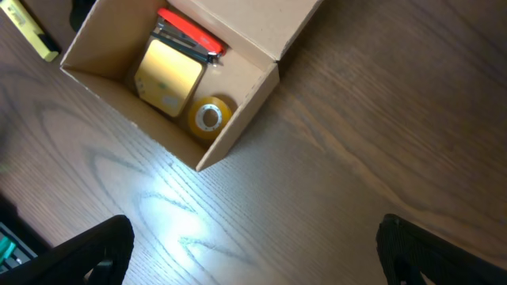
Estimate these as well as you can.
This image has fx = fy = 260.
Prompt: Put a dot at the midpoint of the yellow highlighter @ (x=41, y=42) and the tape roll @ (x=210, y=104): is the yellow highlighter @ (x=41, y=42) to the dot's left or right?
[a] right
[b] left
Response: [b] left

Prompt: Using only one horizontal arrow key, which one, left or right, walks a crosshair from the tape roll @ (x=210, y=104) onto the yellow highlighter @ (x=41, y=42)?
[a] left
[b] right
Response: [a] left

